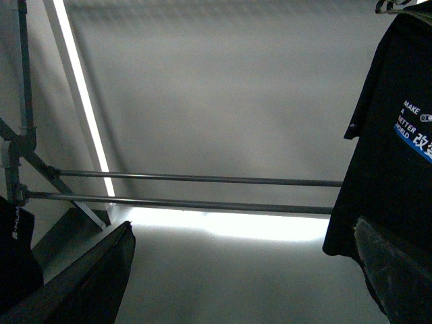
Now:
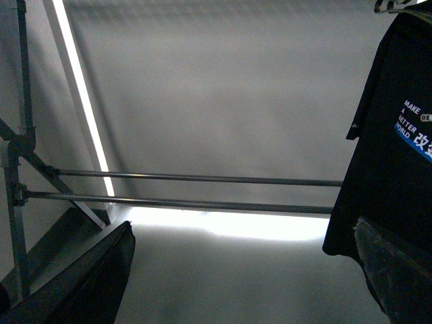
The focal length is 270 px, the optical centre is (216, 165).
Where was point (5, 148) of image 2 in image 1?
[6, 149]
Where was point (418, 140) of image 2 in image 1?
[417, 141]
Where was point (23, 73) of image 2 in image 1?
[23, 73]
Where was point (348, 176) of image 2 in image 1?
[348, 176]
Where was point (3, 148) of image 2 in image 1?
[4, 148]
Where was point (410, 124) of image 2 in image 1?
[410, 124]
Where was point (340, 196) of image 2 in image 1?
[340, 196]
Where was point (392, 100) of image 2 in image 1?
[391, 101]
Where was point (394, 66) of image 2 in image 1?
[394, 66]
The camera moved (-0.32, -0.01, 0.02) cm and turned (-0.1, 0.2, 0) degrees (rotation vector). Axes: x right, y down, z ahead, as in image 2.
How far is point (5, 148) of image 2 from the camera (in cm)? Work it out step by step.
In image 1: (6, 149)
Lens distortion: small
Without the rotation = (6, 149) rotated by (0.1, -0.2, 0) degrees = (4, 148)
Disparity in x = 4 − 5 = -1 px, too small to triangulate
Depth ≈ 96.3 cm
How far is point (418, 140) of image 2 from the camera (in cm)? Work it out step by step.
In image 1: (417, 141)
Lens distortion: small
Without the rotation = (417, 141) rotated by (0.1, -0.2, 0) degrees = (416, 141)
Disparity in x = 416 − 418 = -2 px, too small to triangulate
Depth ≈ 60.8 cm
